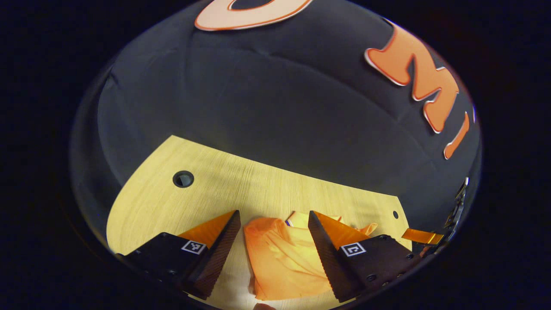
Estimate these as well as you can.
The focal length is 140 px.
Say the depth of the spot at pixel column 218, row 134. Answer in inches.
Looks like 13.6 in.
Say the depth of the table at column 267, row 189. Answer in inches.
Looks like 13.8 in.
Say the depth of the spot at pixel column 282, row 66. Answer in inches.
Looks like 7.9 in.
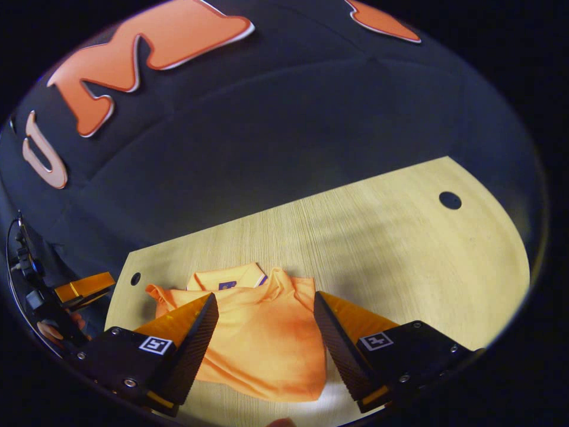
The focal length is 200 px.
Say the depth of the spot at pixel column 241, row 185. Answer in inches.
Looks like 14.0 in.
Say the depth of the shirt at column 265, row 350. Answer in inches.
Looks like 7.8 in.
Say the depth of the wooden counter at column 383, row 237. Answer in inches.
Looks like 11.4 in.
